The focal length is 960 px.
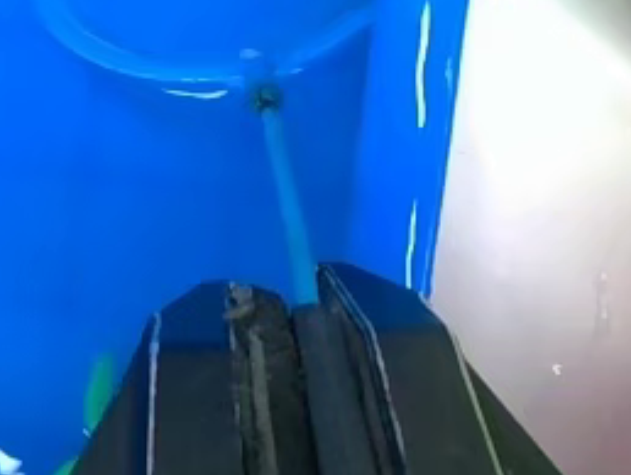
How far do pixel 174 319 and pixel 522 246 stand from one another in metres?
0.122

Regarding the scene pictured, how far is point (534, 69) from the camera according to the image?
190 millimetres

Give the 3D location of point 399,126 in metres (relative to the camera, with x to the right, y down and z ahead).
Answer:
(0.010, -0.014, 0.121)

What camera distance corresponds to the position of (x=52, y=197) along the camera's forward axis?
0.188 m

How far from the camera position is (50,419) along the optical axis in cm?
17.9

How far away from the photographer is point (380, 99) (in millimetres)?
124

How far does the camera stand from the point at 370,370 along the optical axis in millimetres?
72

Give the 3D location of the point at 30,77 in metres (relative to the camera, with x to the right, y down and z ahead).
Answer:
(-0.058, -0.033, 0.192)

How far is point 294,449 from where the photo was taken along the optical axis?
66 mm

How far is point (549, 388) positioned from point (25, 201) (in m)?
0.108

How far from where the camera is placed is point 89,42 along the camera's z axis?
18.8 centimetres

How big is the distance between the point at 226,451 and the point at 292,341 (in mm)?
15

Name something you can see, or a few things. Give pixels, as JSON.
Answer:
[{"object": "net", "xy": [189, 25]}]

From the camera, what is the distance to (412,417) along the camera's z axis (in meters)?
0.067

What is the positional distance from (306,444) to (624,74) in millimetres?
140
